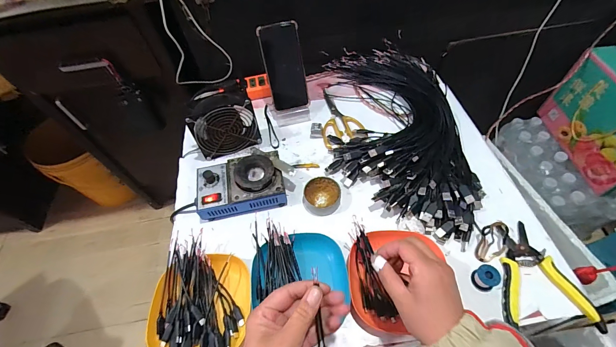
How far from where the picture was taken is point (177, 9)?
1.817 ft

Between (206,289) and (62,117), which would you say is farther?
(62,117)

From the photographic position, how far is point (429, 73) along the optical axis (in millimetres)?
688

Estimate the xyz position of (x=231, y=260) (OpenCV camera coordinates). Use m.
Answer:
(-0.119, 0.137, 0.460)

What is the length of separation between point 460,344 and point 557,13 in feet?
2.485

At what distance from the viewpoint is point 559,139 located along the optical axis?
87.7 cm

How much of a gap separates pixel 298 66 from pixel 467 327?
50.8 centimetres

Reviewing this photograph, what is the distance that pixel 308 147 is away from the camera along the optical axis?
596 mm

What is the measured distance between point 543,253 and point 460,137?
23.6 centimetres

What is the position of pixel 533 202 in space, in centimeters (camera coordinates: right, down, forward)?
(60.9, 7.8, 79.2)

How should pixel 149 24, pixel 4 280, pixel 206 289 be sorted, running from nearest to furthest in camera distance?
pixel 206 289
pixel 149 24
pixel 4 280

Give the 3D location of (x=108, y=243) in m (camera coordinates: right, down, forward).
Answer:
(-0.713, 0.252, 1.050)

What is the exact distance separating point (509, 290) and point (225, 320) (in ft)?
1.322

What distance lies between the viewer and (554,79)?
81.9 cm

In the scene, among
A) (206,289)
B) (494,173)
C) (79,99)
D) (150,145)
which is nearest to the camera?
(206,289)

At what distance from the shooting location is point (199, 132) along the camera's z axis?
53.0cm

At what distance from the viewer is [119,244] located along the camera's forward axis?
104.9 cm

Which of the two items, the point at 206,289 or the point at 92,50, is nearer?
the point at 206,289

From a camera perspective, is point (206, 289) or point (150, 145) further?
point (150, 145)

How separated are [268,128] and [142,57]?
0.323 meters

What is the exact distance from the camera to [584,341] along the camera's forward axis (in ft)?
1.387

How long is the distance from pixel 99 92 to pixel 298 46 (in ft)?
1.627

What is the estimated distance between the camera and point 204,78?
67.6 centimetres
